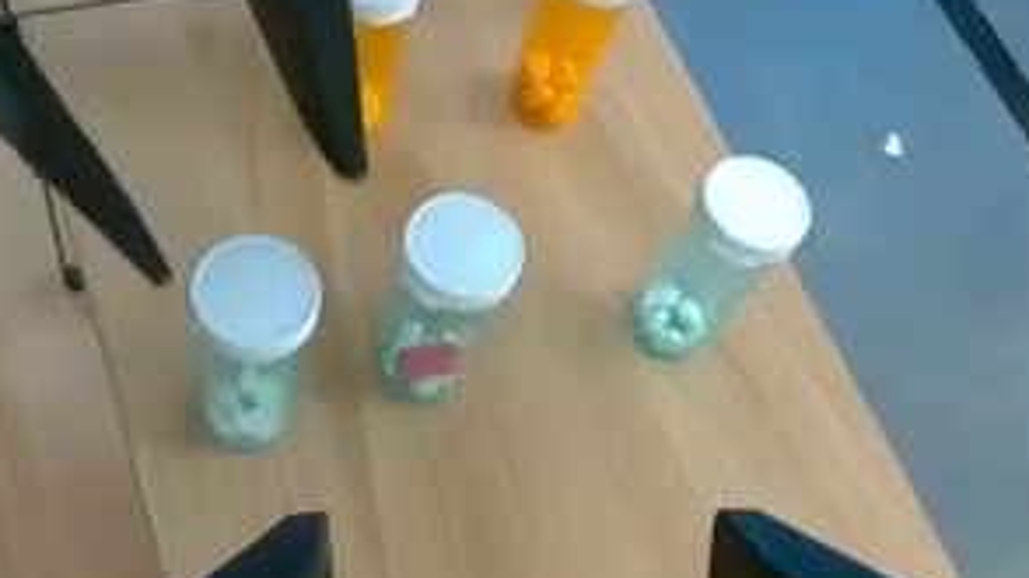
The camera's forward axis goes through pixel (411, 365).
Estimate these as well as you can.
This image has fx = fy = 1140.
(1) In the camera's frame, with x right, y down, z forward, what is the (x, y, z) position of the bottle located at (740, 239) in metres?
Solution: 0.072, -0.028, 0.265
